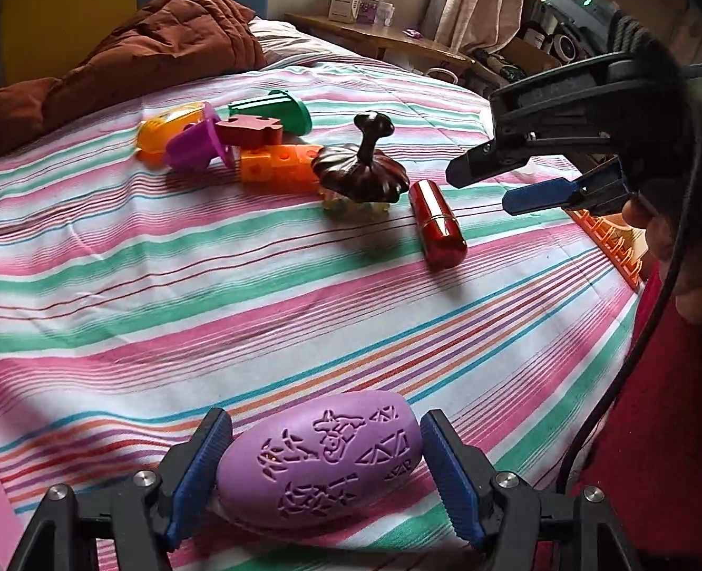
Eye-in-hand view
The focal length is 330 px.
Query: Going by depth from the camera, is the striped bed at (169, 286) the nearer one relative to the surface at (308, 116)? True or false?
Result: true
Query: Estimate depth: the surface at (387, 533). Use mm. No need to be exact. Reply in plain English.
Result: Seen from the camera, the surface at (387, 533) lies at a depth of 95 millimeters.
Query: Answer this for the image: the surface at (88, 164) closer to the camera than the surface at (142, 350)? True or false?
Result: false
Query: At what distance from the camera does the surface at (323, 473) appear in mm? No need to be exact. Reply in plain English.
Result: Relative to the camera, the surface at (323, 473) sits at a depth of 81 millimeters.
